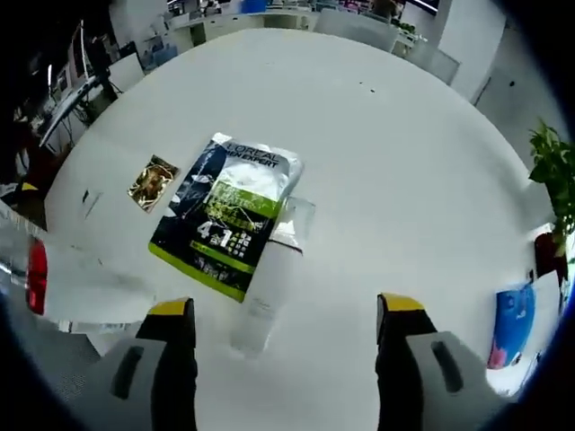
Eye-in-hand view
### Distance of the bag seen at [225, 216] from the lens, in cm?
About 17 cm

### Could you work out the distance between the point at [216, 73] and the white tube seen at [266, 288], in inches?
About 17 in

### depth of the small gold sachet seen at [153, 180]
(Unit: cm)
About 19 cm

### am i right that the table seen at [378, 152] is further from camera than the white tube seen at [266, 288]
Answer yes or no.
Yes

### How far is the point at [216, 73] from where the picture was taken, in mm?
About 311 mm

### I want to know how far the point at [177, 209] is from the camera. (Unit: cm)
About 17 cm

